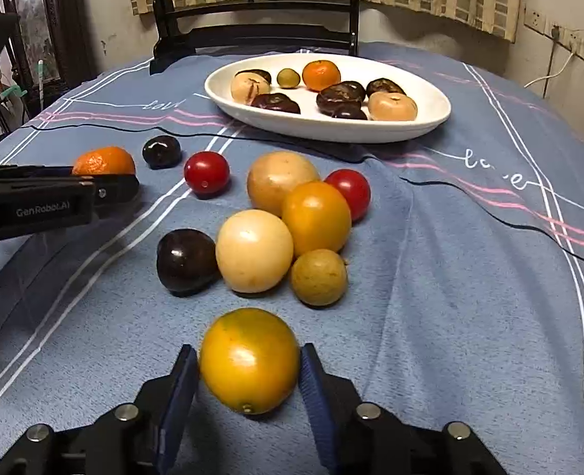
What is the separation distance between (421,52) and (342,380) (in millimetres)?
654

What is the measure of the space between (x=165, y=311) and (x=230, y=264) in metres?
0.041

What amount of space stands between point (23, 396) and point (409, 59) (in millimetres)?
650

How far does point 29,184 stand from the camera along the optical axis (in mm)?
92

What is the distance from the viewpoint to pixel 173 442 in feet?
0.215

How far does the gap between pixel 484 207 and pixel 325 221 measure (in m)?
0.137

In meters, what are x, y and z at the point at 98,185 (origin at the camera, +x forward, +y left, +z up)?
(0.147, 0.105, 0.032)

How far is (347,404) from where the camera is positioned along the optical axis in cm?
8.0

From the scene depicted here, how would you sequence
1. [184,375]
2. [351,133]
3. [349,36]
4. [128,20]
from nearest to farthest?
[184,375], [351,133], [349,36], [128,20]

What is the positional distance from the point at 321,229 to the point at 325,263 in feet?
0.069

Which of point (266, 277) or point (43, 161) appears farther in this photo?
point (43, 161)

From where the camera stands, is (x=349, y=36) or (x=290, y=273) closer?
(x=290, y=273)

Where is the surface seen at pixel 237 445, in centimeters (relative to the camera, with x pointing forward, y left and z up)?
(9.8, 1.9, -7.9)

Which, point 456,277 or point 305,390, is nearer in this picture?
point 305,390

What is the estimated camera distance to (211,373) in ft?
0.323

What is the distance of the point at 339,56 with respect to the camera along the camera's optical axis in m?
0.383

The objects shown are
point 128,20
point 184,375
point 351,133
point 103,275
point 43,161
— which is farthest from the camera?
point 128,20

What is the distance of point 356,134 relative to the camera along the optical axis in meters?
0.221

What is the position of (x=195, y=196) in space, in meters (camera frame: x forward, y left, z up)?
(0.207, 0.066, 0.029)

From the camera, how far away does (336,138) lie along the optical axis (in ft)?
0.755

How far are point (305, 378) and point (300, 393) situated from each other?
18 mm

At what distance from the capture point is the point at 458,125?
289 millimetres

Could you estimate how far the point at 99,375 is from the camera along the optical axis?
0.112 metres
